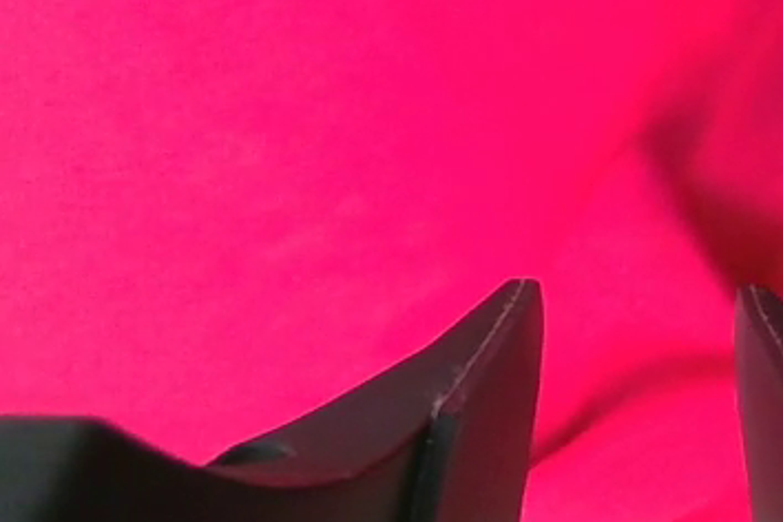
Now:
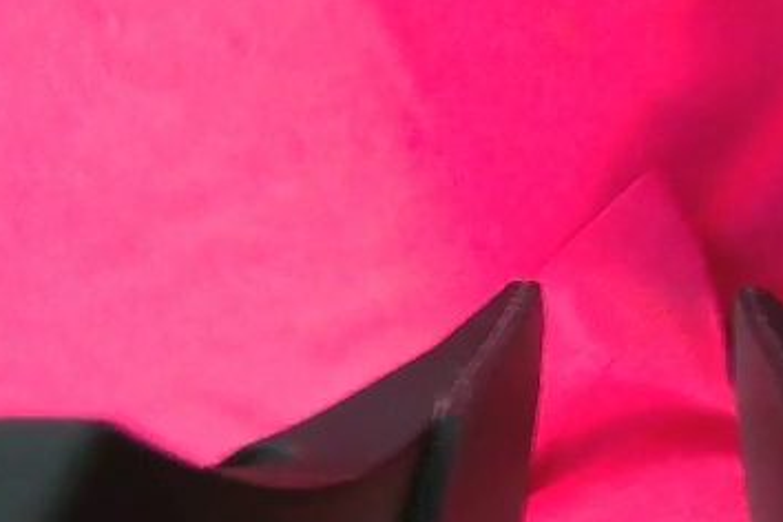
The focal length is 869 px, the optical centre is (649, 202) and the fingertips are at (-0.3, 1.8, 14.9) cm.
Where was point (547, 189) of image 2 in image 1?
[558, 164]
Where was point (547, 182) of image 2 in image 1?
[558, 159]
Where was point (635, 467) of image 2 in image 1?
[646, 415]
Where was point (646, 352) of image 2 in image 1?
[648, 305]
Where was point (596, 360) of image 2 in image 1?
[605, 318]
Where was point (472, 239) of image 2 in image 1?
[500, 217]
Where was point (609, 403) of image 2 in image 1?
[618, 357]
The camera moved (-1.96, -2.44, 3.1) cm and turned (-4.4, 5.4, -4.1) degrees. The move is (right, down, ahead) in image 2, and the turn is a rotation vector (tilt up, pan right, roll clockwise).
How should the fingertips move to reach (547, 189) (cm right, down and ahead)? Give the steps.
In image 1: (558, 164)
Lens distortion: small
Without the rotation = (558, 164) rotated by (4.4, -5.4, 4.1) degrees = (479, 86)
Shift in y = 86 - 189 = -103 px
Pixels from centre = 86 - 202 = -116 px
Depth = (focal length × move down - pixels from centre × move ahead) / shift = (869 × (-2.44) - (-116) × 3.1) / (-103) = (-2120.36 - (-359.6)) / (-103) = -1760.76 / (-103) = 17.1 cm
Right of the camera = (x - centre x) × depth / focal length = (547 - 649) × 17.1 / 869 = -2.0 cm
Down from the camera = (y - centre y) × depth / focal length = (189 - 202) × 17.1 / 869 = -0.3 cm
From the fingertips = (right, down, depth) - fingertips = (-2.0, -0.3, 17.1) - (-0.3, 1.8, 14.9) = (-1.7, -2.1, 2.2) cm
Between the fingers? no
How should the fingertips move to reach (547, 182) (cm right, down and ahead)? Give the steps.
In image 1: (558, 159)
Lens distortion: small
Without the rotation = (558, 159) rotated by (4.4, -5.4, 4.1) degrees = (479, 81)
Shift in y = 81 - 182 = -101 px
Pixels from centre = 81 - 202 = -121 px
Depth = (focal length × move down - pixels from centre × move ahead) / shift = (869 × (-2.44) - (-121) × 3.1) / (-101) = (-2120.36 - (-375.1)) / (-101) = -1745.26 / (-101) = 17.3 cm
Right of the camera = (x - centre x) × depth / focal length = (547 - 649) × 17.3 / 869 = -2.0 cm
Down from the camera = (y - centre y) × depth / focal length = (182 - 202) × 17.3 / 869 = -0.4 cm
From the fingertips = (right, down, depth) - fingertips = (-2.0, -0.4, 17.3) - (-0.3, 1.8, 14.9) = (-1.7, -2.2, 2.4) cm
Between the fingers? no
